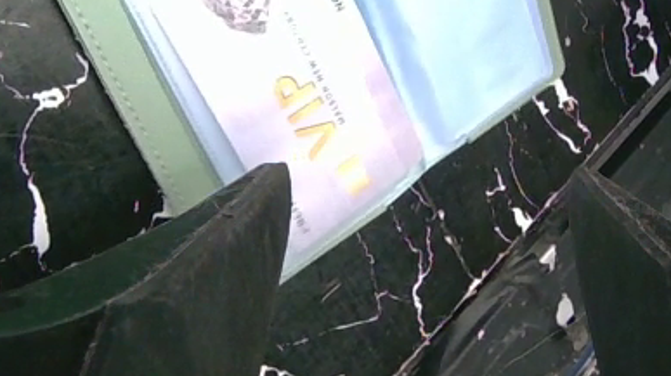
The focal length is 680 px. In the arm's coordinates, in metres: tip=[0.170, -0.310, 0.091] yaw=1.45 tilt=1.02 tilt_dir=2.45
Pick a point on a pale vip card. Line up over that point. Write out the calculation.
Pale vip card: pixel (259, 16)
Going straight down, the gripper lands at: (282, 149)
Error right in the image ~ -0.007 m
Error up in the image ~ 0.038 m
Image right, in the arm's axes = (cos(yaw), sin(yaw)) = (cos(1.45), sin(1.45)) = (0.121, 0.993)
Image up, in the arm's axes = (-sin(yaw), cos(yaw)) = (-0.993, 0.121)
Move = error right * image right + error up * image up = -0.007 * (0.121, 0.993) + 0.038 * (-0.993, 0.121) = (-0.039, -0.002) m
Goal = tip + move = (0.170, -0.310) + (-0.039, -0.002) = (0.131, -0.312) m
Distance to move = sqrt((-0.039)**2 + (-0.002)**2) = 0.039 m
Lined up before the move (within 0.02 m)? 0.039 >= 0.02, so no
